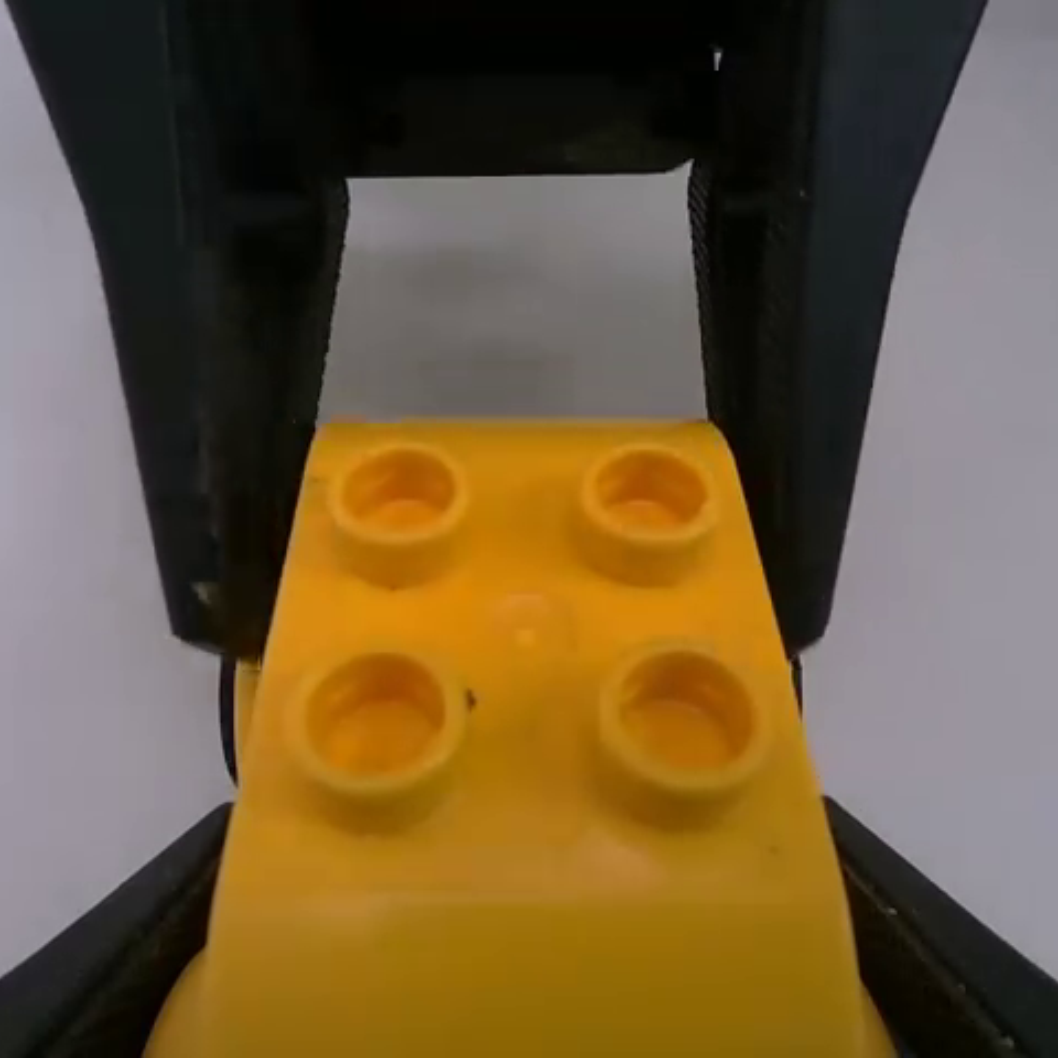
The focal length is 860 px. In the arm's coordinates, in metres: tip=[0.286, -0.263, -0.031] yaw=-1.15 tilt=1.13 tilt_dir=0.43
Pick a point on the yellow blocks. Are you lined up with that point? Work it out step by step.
Yellow blocks: at (534, 948)
Going straight down, the gripper lands at: (530, 849)
Error right in the picture ≈ 0.001 m
Error up in the picture ≈ -0.021 m
Picture right, in the arm's axes = (cos(yaw), sin(yaw)) = (cos(-1.15), sin(-1.15)) = (0.408, -0.913)
Picture up, in the arm's axes = (-sin(yaw), cos(yaw)) = (0.913, 0.408)
Move = error right * picture right + error up * picture up = 0.001 * (0.408, -0.913) + (-0.021) * (0.913, 0.408) = (-0.019, -0.009) m
New position = tip + move = (0.286, -0.263) + (-0.019, -0.009) = (0.267, -0.272) m
Length of the move = sqrt((-0.019)^2 + (-0.009)^2) = 0.021 m
Lined up (within 0.02 m)? 0.021 >= 0.02, so no
